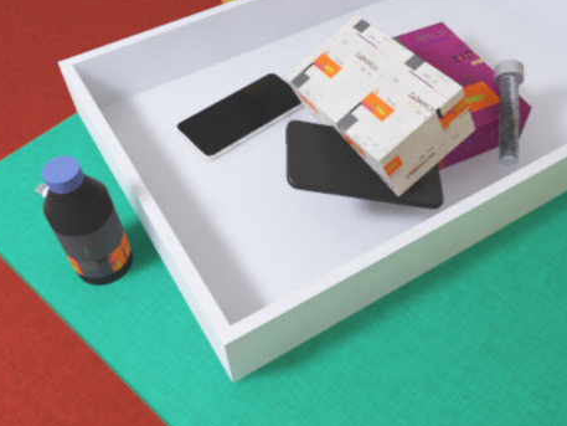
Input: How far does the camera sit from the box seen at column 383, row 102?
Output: About 21 inches.
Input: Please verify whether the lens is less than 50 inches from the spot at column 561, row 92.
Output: Yes
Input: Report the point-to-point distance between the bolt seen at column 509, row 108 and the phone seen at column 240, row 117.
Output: 12 inches
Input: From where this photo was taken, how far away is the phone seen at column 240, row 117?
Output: It's 28 inches away.
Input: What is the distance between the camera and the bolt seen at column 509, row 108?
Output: It's roughly 25 inches from the lens.
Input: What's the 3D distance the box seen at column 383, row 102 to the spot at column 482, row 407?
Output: About 11 inches, straight-line.
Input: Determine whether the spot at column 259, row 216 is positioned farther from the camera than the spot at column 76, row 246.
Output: Yes
